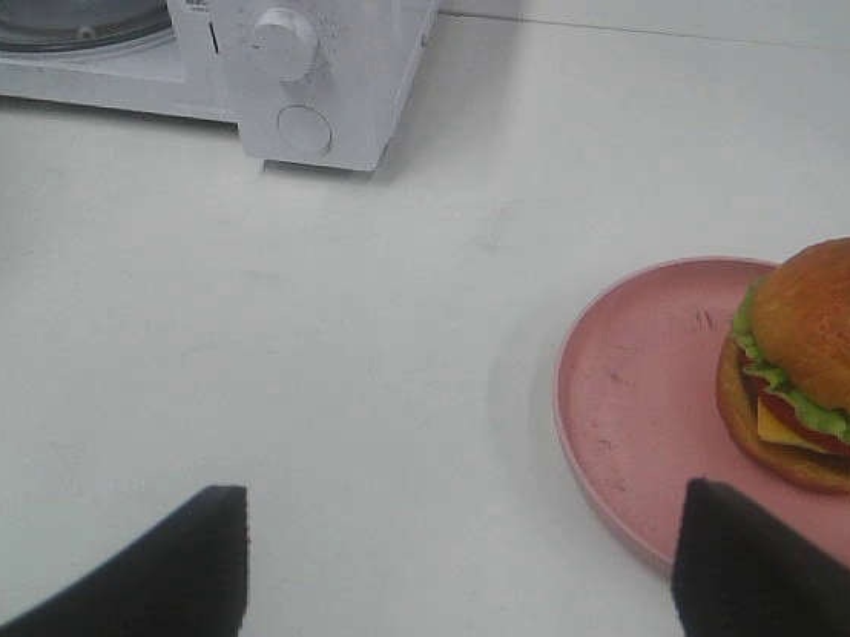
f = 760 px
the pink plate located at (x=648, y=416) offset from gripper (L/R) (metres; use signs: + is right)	0.104
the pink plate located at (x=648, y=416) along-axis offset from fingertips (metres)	0.264
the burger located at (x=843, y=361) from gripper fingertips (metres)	0.269
